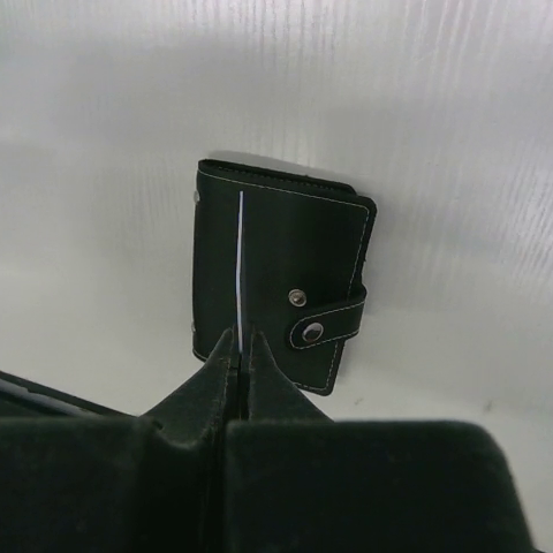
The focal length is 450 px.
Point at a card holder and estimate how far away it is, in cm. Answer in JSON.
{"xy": [308, 225], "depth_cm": 19.1}
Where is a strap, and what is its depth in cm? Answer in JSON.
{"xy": [335, 322], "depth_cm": 19.3}
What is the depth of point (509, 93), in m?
0.157
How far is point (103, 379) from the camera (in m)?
0.305
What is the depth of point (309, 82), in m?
0.178
